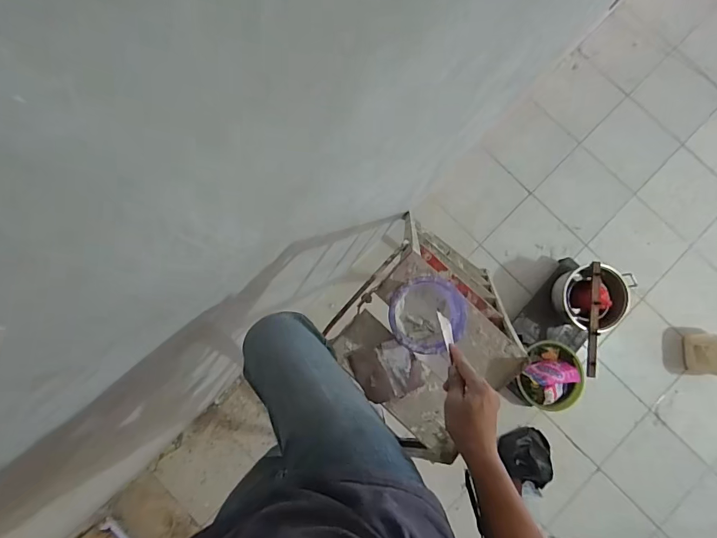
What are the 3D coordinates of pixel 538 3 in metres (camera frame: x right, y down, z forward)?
(0.913, -1.343, 2.053)

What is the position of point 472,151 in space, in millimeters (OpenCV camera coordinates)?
(631, -646, 2237)

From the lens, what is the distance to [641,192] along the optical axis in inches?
86.43

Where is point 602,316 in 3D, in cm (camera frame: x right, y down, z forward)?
(112.5, 22.0, 186.8)

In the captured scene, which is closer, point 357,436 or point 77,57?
point 77,57

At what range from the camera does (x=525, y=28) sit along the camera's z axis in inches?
84.32

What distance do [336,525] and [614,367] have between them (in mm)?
2287

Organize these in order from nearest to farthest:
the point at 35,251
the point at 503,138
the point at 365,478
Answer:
1. the point at 35,251
2. the point at 365,478
3. the point at 503,138

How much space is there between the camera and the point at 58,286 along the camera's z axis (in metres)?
0.334

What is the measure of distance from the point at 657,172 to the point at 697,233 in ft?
1.290

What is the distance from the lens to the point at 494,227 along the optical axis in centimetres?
221.4

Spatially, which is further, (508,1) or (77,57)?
(508,1)

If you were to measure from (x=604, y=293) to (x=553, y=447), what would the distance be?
851 millimetres

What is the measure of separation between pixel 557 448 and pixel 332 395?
6.598ft

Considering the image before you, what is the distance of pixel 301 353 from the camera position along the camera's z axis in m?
0.598

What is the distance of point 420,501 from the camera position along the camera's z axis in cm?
43.7

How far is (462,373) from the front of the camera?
57.0cm

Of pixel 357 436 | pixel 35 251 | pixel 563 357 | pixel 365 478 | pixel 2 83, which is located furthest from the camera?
pixel 563 357

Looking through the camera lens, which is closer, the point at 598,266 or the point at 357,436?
the point at 357,436

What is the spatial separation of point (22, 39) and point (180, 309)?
1.592 ft

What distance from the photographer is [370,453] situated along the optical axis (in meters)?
0.481

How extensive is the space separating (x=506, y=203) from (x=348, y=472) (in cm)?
203.0

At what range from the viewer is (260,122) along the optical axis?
37.9 centimetres
